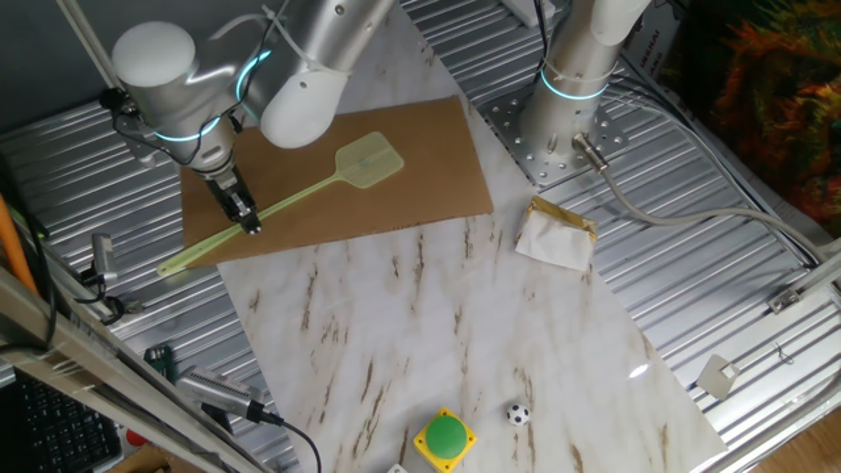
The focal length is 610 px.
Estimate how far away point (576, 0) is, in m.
0.931
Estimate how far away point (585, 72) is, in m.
1.031
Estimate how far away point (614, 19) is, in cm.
91.8
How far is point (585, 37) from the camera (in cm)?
96.8
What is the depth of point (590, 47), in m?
0.982
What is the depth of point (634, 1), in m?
0.907
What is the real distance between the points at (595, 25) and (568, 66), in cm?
10.5
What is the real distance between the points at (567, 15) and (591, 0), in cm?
8.5
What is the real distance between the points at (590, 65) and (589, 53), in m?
0.028
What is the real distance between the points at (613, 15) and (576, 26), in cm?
7.2
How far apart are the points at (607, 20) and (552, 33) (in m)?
0.132
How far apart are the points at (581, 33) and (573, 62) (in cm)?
6.0
